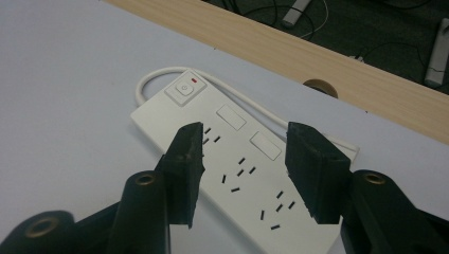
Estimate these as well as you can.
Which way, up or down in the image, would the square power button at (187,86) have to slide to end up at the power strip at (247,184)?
down
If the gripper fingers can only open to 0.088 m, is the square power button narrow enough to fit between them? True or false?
True.
